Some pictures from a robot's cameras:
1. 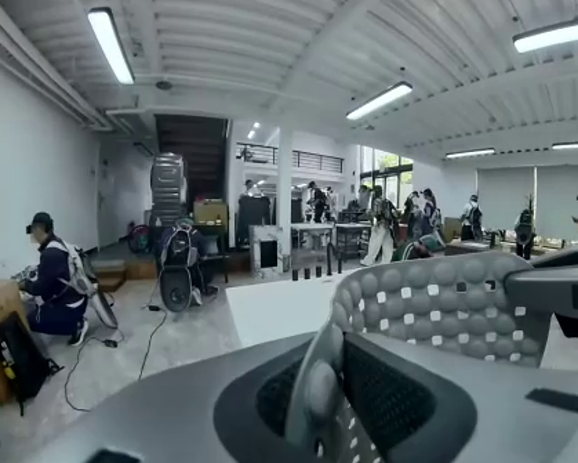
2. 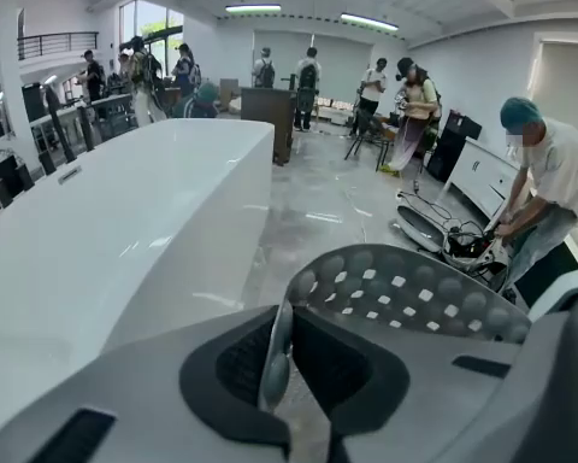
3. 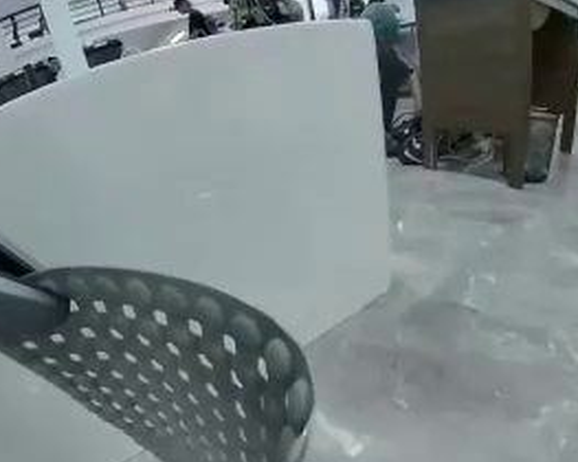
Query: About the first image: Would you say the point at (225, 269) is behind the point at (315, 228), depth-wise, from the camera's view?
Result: No
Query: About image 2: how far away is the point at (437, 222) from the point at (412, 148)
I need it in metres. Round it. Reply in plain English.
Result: About 1.0 meters, straight-line.
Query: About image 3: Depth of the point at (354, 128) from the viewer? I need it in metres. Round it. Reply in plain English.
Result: Roughly 0.6 meters.
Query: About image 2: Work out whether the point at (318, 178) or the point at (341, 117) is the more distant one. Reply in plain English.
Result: the point at (341, 117)
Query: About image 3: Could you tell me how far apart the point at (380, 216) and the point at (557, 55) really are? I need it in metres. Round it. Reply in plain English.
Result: My estimate is 1.6 meters.
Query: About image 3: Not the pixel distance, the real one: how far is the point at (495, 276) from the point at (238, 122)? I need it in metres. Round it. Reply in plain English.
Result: 0.7 meters or so.
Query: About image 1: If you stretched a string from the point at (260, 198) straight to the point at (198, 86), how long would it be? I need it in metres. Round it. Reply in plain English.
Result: Roughly 2.1 meters.
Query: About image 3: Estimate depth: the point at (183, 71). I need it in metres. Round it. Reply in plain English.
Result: 0.4 meters, roughly.
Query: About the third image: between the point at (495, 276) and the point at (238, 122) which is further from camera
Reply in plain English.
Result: My answer is the point at (495, 276).
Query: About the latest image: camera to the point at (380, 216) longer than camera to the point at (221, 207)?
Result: Yes
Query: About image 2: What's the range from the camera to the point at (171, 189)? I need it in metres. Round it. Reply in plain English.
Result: It's about 1.0 meters away.
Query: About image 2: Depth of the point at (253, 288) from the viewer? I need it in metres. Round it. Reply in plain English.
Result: About 0.8 meters.
